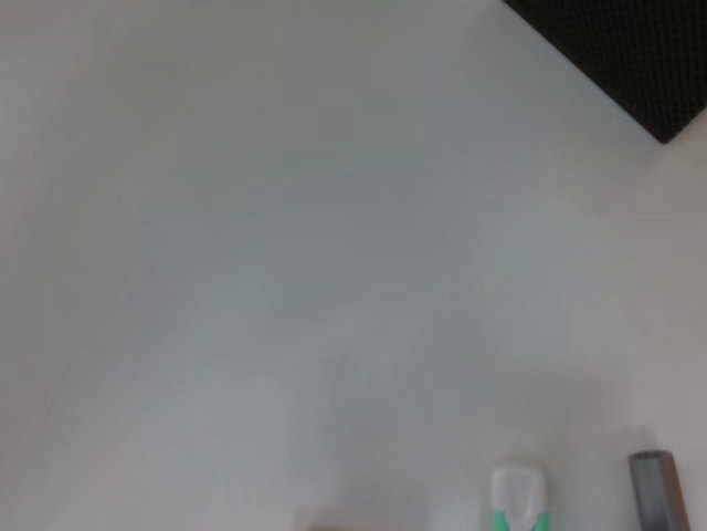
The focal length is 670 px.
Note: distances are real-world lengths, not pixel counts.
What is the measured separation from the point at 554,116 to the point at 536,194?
0.03 meters

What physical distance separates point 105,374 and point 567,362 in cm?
14.7

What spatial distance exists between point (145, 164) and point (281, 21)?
6.7 centimetres

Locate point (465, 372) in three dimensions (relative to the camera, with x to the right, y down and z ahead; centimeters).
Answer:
(3.2, 3.2, 20.5)

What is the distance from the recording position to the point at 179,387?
0.22 meters

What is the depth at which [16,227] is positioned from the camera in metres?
0.23

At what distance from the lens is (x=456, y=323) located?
8.15 inches

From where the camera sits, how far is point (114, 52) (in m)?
0.24

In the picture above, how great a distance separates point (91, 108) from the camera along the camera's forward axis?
0.23 m

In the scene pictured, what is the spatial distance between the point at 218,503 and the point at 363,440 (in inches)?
1.97

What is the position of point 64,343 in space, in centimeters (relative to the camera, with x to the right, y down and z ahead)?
(-9.8, 2.5, 22.4)

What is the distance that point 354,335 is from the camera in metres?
0.21

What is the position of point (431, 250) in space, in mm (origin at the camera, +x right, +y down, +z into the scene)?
(22, -5, 211)

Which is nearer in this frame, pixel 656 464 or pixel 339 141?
pixel 656 464

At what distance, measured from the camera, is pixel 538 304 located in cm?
20.4

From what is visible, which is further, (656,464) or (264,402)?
(264,402)

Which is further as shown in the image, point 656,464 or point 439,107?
point 439,107

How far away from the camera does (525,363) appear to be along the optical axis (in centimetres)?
20.3

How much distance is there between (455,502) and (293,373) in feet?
0.21

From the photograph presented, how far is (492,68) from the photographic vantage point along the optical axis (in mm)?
215

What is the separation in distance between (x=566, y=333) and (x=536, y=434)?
31 millimetres
